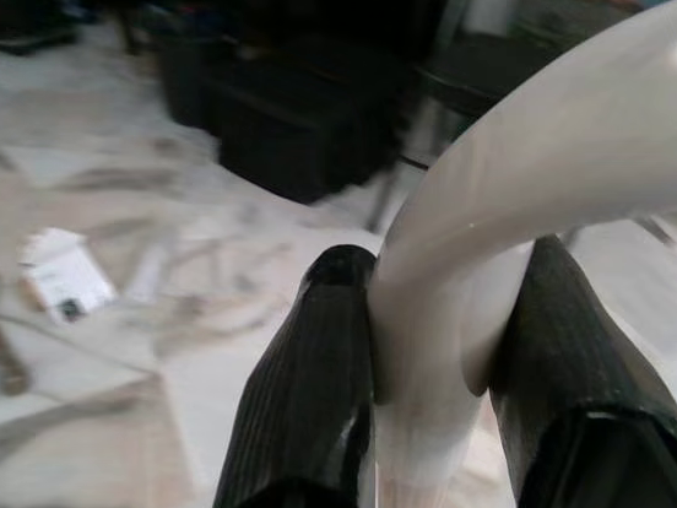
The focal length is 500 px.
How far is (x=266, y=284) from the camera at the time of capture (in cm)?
103.7

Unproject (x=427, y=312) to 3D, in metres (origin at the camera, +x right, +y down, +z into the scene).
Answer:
(0.012, 0.008, 0.064)

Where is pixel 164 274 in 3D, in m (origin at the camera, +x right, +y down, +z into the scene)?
(-0.355, 0.041, 1.026)

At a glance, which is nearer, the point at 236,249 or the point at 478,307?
the point at 478,307

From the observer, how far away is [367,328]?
0.235ft

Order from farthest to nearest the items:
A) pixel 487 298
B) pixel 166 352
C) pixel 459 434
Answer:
pixel 166 352, pixel 459 434, pixel 487 298

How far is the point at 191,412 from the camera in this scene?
2.754ft

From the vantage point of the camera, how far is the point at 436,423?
0.279ft

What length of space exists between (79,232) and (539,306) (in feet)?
3.920

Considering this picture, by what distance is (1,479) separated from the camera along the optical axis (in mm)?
788

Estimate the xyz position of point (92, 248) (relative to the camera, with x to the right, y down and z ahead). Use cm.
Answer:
(-52.4, -1.2, 107.0)

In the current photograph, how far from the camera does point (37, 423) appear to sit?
821mm

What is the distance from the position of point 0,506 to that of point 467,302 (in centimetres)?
96.9

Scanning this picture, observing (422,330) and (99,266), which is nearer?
(422,330)

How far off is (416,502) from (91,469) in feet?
2.752

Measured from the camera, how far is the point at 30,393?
33.31 inches

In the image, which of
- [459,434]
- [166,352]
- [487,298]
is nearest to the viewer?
[487,298]

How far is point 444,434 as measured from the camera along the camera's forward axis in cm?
9.0

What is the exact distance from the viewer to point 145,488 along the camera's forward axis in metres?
0.775

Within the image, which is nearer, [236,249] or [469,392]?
[469,392]

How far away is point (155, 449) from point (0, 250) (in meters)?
0.574

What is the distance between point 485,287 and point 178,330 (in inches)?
37.13
